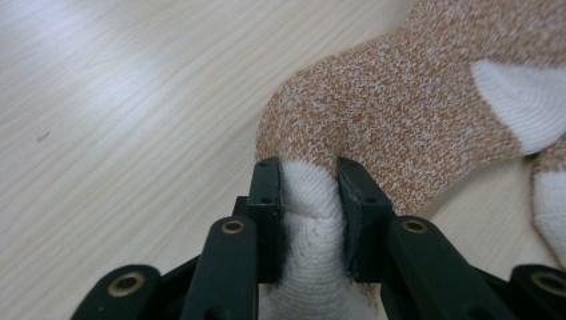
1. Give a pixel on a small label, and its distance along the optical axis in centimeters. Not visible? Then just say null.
null
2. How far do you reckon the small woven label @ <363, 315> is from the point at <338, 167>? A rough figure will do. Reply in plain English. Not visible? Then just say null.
null
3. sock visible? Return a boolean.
True
